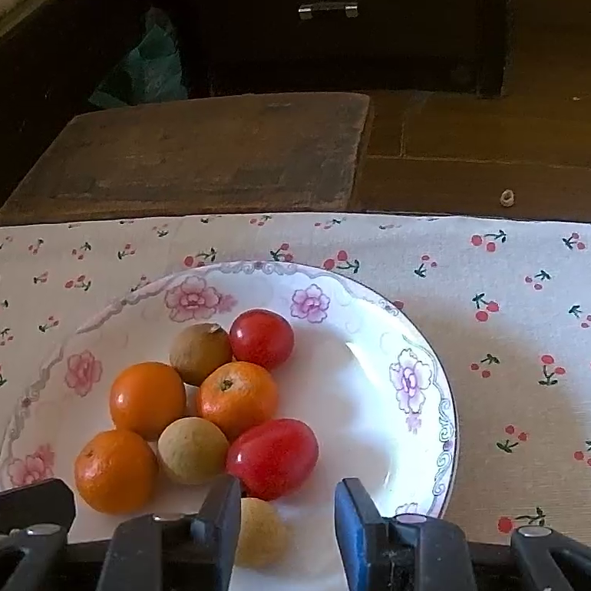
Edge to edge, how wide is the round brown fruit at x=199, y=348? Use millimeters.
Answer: 27 millimeters
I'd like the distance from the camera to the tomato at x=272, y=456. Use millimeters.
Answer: 207 millimeters
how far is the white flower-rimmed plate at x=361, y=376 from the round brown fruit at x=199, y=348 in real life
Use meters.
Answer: 0.07 meters
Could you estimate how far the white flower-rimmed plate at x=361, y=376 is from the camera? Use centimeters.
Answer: 24 centimeters
